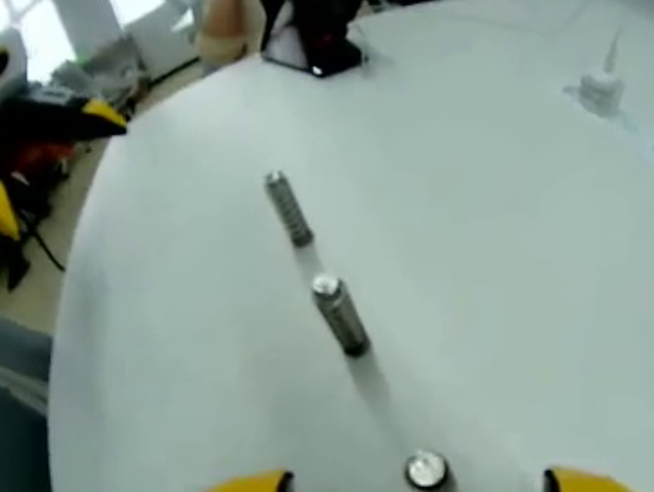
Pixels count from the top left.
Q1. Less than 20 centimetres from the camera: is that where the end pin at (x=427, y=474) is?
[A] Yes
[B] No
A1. [A] Yes

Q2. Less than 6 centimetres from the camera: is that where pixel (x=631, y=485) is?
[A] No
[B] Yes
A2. [A] No

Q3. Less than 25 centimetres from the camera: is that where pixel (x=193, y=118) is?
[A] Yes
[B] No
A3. [B] No

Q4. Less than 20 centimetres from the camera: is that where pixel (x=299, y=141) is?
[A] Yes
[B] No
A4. [B] No

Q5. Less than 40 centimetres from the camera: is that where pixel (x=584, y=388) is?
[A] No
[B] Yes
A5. [B] Yes

